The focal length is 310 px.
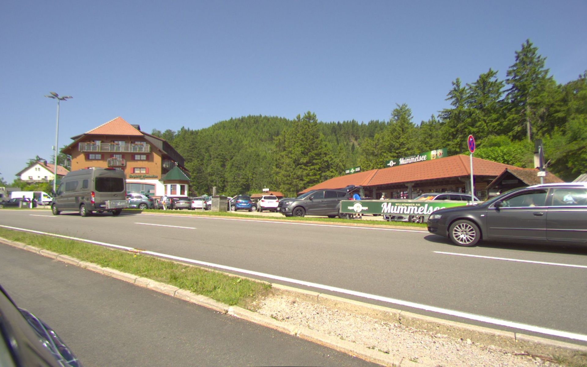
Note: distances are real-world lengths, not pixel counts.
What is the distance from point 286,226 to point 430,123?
7693 cm

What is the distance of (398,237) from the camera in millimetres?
8771

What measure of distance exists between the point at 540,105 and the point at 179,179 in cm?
7015

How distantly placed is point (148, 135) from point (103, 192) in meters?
58.6

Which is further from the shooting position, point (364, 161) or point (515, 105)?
point (364, 161)

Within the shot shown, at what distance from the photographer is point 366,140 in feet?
239

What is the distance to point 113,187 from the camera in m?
16.9

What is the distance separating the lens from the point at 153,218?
1619 centimetres

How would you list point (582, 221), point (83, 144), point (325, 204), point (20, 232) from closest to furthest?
point (582, 221) < point (20, 232) < point (325, 204) < point (83, 144)

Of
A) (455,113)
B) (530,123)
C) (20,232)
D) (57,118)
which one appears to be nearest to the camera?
(20,232)

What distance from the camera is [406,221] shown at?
12422 millimetres

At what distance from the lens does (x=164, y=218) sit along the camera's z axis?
16.4m

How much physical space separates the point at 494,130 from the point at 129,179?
62261 mm

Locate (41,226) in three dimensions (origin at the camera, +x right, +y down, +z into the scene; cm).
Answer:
(-1032, 178, 1271)

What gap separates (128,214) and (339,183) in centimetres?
3648

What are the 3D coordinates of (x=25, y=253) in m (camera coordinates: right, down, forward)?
(-6.09, 1.59, 7.05)

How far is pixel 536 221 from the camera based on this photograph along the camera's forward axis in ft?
21.0

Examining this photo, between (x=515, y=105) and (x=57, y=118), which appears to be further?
(x=515, y=105)

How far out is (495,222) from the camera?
686 centimetres

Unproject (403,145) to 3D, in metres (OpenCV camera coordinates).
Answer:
(25.75, -8.03, 68.74)

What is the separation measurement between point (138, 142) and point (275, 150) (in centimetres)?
3100

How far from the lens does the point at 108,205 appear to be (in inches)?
654

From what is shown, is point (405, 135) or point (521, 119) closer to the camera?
point (521, 119)
